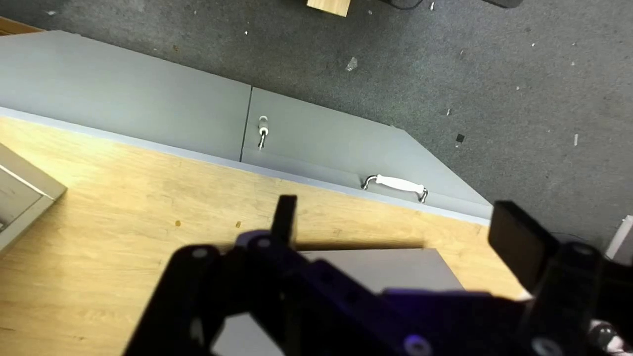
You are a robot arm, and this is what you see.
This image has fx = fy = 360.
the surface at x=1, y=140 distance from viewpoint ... 52.8 centimeters
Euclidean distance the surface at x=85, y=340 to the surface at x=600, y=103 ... 216.5 centimeters
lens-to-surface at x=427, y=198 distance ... 77.8 centimeters
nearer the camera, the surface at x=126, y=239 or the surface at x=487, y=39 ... the surface at x=126, y=239
